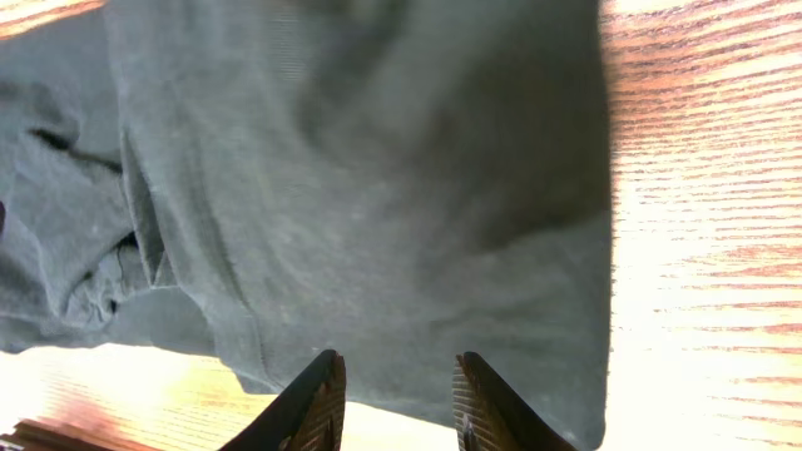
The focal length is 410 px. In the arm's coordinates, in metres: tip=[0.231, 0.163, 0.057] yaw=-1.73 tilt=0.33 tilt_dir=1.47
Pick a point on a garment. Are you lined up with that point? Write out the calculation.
Garment: pixel (357, 188)
Spot straight below the gripper: (456, 245)
Error right in the image ~ -0.038 m
Error up in the image ~ 0.018 m
Image right, in the arm's axes = (cos(yaw), sin(yaw)) = (cos(-1.73), sin(-1.73)) = (-0.159, -0.987)
Image up, in the arm's axes = (-sin(yaw), cos(yaw)) = (0.987, -0.159)
Move = error right * image right + error up * image up = -0.038 * (-0.159, -0.987) + 0.018 * (0.987, -0.159) = (0.024, 0.035) m
Target = tip + move = (0.231, 0.163) + (0.024, 0.035) = (0.255, 0.198) m
Distance to move = sqrt(0.024**2 + 0.035**2) = 0.042 m
Lined up (within 0.02 m)? 0.042 >= 0.02, so no
